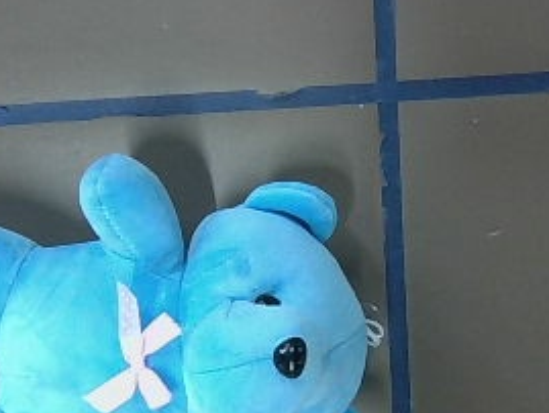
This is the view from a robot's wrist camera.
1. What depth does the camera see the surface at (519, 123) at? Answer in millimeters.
464 mm.
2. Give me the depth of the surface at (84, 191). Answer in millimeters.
414 mm.
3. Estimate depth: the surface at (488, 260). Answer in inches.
18.5 in.
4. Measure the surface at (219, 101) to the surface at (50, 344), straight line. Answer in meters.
0.143 m.
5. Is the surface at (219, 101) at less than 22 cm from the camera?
No.
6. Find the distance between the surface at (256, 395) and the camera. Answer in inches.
15.6 in.
